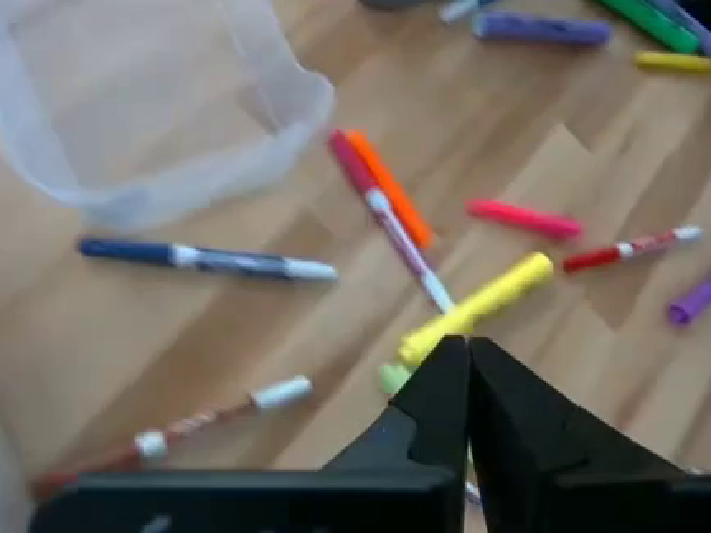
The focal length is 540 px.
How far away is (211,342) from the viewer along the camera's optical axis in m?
0.309

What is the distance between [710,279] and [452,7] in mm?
291

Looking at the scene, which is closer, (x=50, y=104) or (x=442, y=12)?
(x=50, y=104)

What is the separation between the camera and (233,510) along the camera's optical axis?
36 millimetres

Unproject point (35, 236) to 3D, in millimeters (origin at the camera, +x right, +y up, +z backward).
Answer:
(-166, 15, -302)

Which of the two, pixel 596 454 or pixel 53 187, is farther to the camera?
pixel 53 187

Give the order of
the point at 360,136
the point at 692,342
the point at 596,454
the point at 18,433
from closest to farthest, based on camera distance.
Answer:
the point at 596,454 → the point at 18,433 → the point at 360,136 → the point at 692,342

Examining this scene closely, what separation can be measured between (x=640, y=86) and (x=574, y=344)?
0.774ft

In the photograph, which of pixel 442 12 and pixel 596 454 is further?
pixel 442 12

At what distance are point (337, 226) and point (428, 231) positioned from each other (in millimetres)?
58

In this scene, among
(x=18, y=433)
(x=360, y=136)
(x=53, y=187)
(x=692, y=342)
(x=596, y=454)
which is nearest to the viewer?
(x=596, y=454)

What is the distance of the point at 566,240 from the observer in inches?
14.82

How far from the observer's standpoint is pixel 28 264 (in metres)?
0.298

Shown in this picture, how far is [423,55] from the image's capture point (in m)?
0.383

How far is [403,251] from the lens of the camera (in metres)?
0.344

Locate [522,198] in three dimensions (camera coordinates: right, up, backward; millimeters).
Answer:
(121, 49, -376)

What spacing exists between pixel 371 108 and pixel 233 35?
97mm

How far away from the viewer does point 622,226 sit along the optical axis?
0.391 m

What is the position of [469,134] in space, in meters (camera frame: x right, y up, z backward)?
(0.082, 0.095, -0.377)

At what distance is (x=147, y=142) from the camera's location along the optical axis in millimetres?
325

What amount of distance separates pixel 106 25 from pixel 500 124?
26.0 centimetres

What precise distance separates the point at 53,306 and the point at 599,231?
354 mm

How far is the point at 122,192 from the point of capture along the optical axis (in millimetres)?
316
